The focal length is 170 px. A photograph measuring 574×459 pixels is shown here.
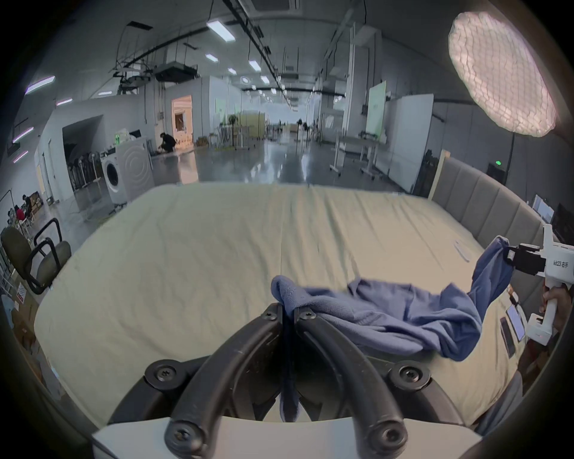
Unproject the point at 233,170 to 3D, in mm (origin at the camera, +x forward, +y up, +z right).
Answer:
(3048, 1156, -1040)

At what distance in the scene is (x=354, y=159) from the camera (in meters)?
4.397

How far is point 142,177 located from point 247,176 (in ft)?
5.508

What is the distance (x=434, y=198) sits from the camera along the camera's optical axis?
0.911 metres

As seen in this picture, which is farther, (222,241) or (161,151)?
(161,151)

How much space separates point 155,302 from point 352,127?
619.7 centimetres

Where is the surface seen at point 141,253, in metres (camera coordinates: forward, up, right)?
(0.413, -0.076, -0.466)

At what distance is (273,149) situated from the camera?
15.668 ft

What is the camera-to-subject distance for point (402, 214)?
726mm

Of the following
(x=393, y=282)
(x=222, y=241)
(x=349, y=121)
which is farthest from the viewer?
(x=349, y=121)

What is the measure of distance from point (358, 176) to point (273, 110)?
504.1 cm

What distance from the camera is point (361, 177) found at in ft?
9.792

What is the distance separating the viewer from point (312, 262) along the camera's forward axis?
0.450 meters

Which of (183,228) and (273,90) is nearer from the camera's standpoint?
(183,228)

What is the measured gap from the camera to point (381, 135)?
289.6cm

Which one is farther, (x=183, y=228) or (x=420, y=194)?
(x=420, y=194)

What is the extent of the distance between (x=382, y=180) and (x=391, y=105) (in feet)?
6.042

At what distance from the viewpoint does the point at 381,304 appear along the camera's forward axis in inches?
12.62

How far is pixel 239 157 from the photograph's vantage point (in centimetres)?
390.0

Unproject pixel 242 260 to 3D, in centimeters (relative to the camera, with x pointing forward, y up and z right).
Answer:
(43.9, -8.1, -11.8)

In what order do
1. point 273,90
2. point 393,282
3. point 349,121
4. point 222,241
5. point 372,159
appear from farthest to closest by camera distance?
point 273,90 > point 349,121 > point 372,159 > point 222,241 > point 393,282

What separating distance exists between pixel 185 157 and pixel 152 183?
2.859 metres

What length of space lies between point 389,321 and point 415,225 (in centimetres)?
59.5
